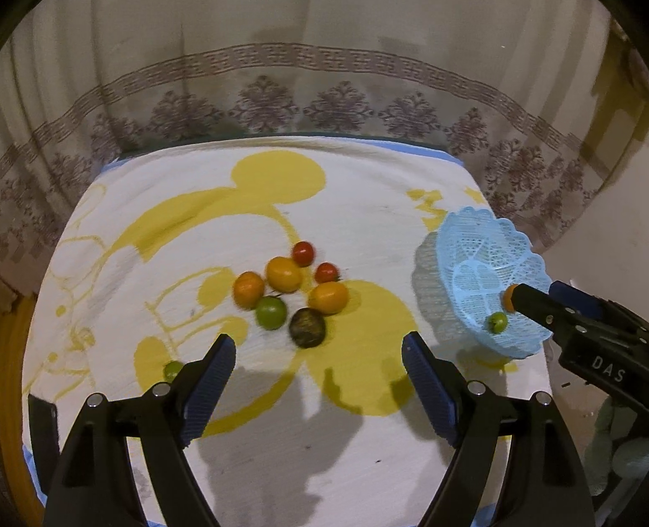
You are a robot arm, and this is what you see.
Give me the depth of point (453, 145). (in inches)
Roughly 20.8 inches.
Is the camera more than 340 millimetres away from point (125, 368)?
No
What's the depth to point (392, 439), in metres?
0.213 metres.
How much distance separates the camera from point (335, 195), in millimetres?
That's 375 millimetres.
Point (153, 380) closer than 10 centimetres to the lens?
No
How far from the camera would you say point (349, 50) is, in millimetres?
I'd estimate 330 millimetres.
